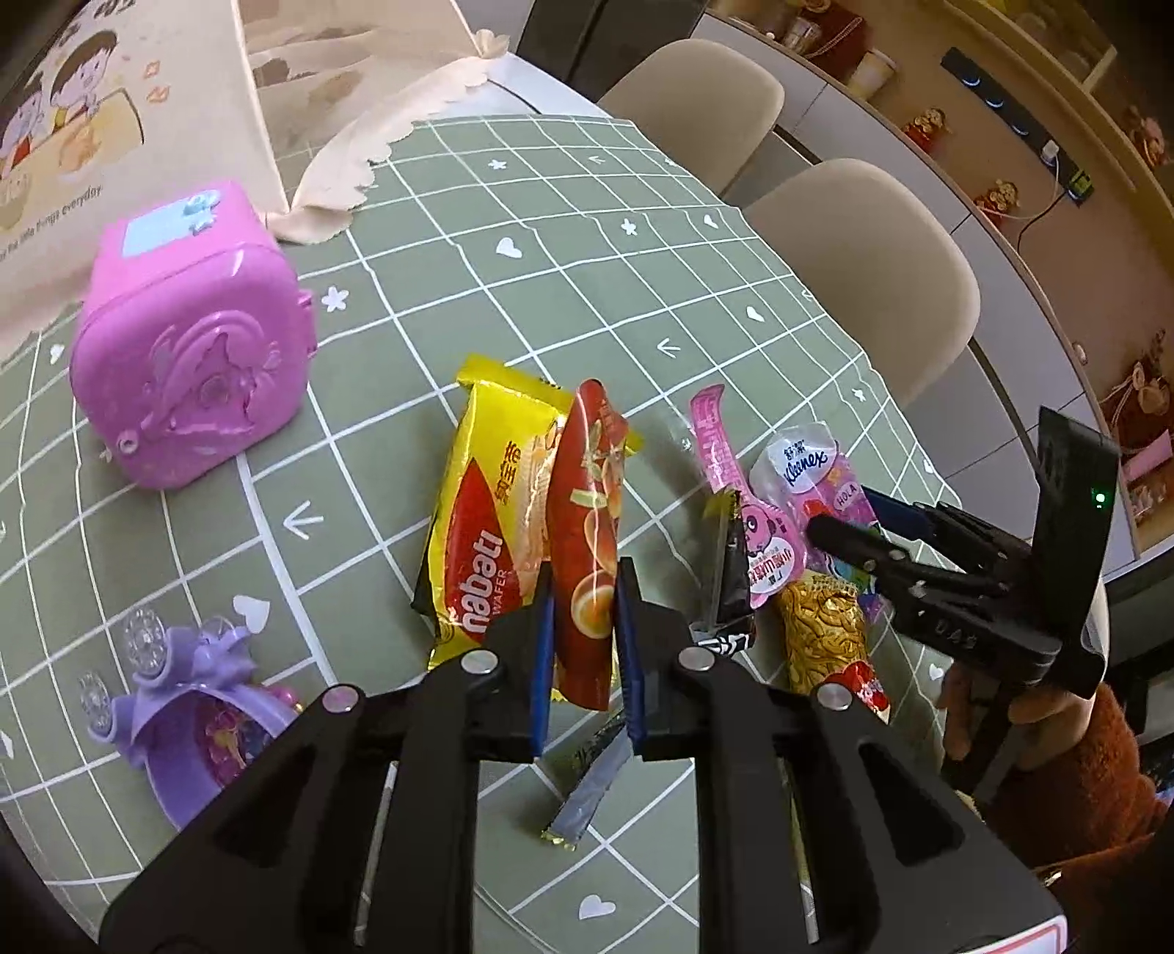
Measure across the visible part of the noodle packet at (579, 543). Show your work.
Actual size ≈ 1.7 cm
Edges: (549, 541), (616, 546)
Size in pixels = √((616 − 549)² + (546 − 541)²) = 67 px
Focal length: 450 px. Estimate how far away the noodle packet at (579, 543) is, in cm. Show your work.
Depth = focal length × actual size ÷ size in pixels = 450 × 1.7 ÷ 67 = 11.4 cm
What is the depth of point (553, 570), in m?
0.110
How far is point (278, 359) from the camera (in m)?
0.120
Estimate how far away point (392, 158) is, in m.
0.242
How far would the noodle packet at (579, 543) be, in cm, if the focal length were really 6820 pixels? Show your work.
Depth = focal length × actual size ÷ size in pixels = 6820 × 1.7 ÷ 67 = 173.0 cm
